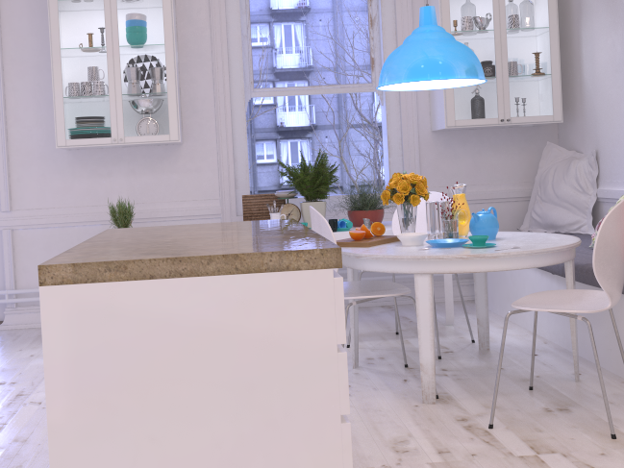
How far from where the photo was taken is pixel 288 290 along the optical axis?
1862 millimetres

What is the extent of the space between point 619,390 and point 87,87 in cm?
369

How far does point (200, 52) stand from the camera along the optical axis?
5983mm

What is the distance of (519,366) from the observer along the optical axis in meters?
4.23

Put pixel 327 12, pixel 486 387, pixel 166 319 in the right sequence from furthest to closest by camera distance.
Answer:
pixel 327 12 → pixel 486 387 → pixel 166 319

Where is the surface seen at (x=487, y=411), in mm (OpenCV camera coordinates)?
(705, 712, 3514)

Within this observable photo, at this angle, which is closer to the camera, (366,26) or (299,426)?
(299,426)

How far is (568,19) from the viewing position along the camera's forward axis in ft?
19.6

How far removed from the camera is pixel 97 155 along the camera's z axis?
19.5 ft

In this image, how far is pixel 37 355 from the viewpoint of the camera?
5002mm

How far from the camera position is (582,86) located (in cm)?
585

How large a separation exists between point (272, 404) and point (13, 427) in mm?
2095

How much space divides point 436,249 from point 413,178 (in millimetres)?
534

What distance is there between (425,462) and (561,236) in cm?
158

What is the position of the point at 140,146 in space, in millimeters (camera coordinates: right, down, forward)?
(-1216, -621, 5983)

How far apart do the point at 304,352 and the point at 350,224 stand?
11.2 feet

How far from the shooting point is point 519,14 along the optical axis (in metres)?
5.82

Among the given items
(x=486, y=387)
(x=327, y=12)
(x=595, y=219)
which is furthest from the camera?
(x=327, y=12)

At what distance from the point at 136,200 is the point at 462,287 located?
245 centimetres

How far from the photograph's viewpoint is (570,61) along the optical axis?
601cm

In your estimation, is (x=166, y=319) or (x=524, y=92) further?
(x=524, y=92)

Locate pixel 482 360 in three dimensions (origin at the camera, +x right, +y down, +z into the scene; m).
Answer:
(0.85, 0.64, 4.39)

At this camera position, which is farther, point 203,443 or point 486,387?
point 486,387
